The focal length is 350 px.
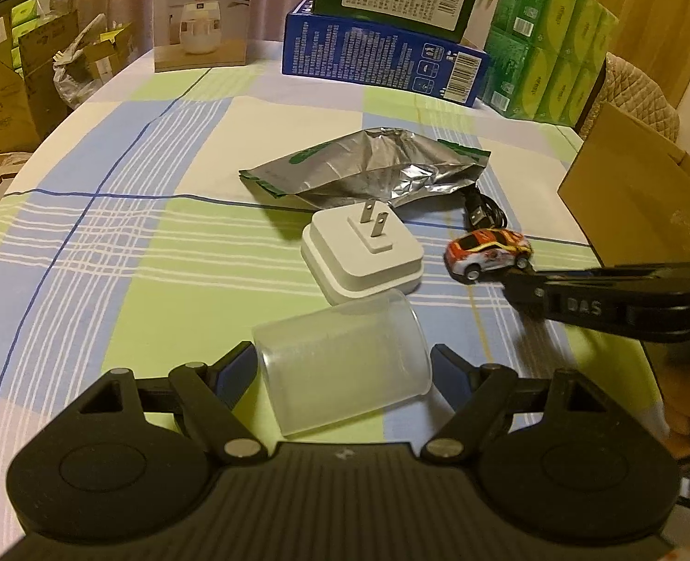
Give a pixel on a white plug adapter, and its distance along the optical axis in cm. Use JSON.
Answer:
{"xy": [363, 255], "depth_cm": 19.1}

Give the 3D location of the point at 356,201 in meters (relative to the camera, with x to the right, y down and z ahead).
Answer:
(0.008, -0.053, 0.229)

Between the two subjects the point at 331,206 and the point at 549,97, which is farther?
the point at 549,97

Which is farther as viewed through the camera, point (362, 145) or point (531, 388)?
point (362, 145)

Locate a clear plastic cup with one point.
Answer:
[344, 366]

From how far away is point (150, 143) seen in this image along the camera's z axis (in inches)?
10.49

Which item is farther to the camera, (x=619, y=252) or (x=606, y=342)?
(x=619, y=252)

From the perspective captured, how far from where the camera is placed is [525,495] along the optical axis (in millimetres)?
45

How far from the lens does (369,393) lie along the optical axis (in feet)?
0.46

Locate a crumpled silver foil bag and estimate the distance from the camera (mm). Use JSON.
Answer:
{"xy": [367, 171], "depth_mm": 234}

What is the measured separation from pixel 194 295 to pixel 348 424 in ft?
0.36

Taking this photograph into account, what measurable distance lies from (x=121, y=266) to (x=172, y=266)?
0.04m

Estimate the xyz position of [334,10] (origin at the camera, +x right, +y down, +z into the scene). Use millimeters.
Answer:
(-13, -333, 334)

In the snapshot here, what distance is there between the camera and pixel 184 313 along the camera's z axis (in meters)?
0.18

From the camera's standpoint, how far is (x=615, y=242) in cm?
25.4

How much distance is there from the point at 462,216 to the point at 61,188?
34.6 cm

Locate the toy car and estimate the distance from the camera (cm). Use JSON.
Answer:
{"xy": [488, 252], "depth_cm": 21.1}

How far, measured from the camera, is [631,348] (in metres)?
0.21

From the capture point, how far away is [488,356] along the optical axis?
194mm

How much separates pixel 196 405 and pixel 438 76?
1.575 ft

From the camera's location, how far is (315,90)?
37.8 cm
